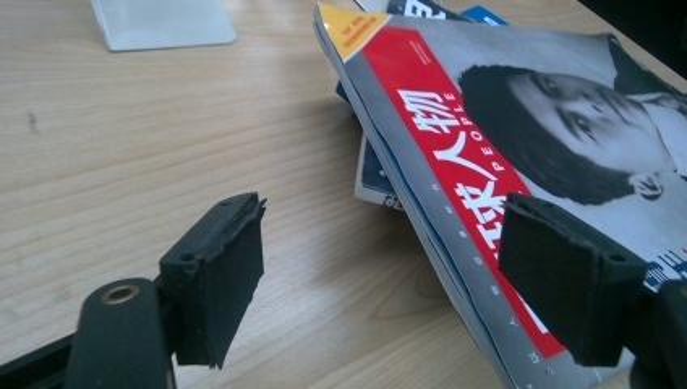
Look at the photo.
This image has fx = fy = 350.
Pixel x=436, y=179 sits 15.0 cm from the camera.
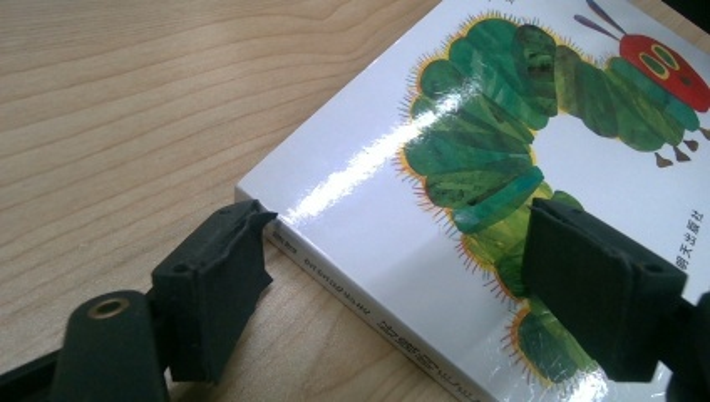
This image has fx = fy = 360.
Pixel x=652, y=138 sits 15.0 cm from the camera.
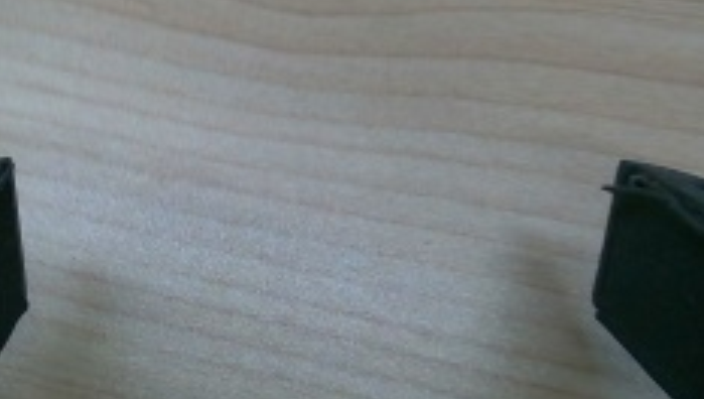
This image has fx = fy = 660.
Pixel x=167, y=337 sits 10.6 cm from the camera.
